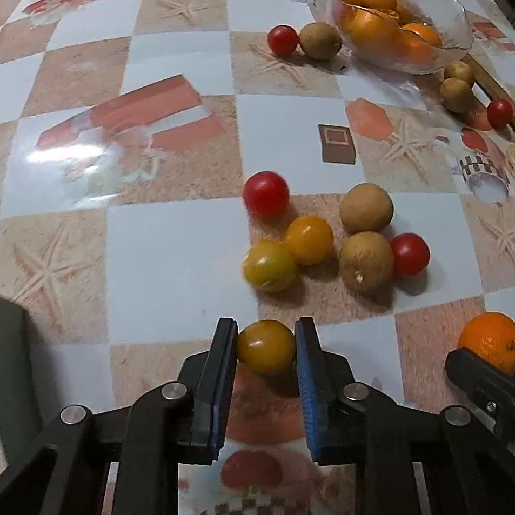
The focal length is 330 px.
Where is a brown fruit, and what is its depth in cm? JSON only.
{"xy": [366, 261], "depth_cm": 13.5}
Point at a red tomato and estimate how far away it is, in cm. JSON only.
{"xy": [264, 193], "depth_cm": 14.1}
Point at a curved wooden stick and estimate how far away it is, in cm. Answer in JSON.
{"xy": [499, 90], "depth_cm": 21.7}
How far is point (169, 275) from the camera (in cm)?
14.1
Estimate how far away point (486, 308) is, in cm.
16.2
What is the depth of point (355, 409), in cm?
7.2
